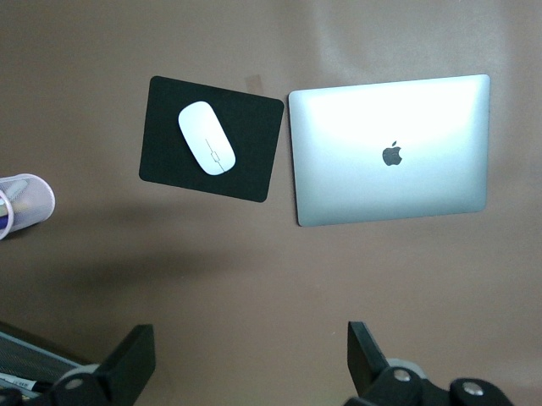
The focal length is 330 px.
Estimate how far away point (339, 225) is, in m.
0.536
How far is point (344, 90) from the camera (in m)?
0.489
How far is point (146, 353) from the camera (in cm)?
14.1
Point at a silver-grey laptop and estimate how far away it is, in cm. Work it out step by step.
Position in the image: (386, 151)
Edges: (293, 159), (487, 142)
Size in pixels = sqrt((487 - 293)^2 + (159 - 142)^2) = 195 px
Real size ≈ 30.1 cm
Depth = focal length * real size / size in pixels = 330 * 30.1 / 195 = 50.9 cm
